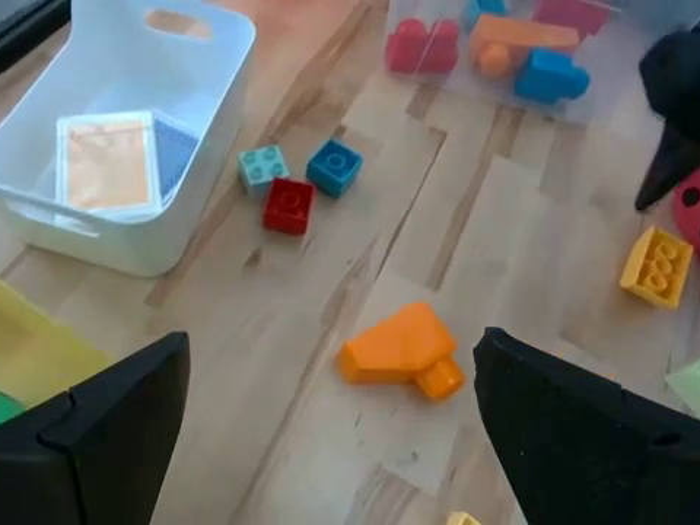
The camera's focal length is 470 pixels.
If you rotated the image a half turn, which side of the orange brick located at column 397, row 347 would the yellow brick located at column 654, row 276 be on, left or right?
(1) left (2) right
(1) left
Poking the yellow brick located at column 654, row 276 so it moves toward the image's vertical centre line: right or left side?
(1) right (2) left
(1) right
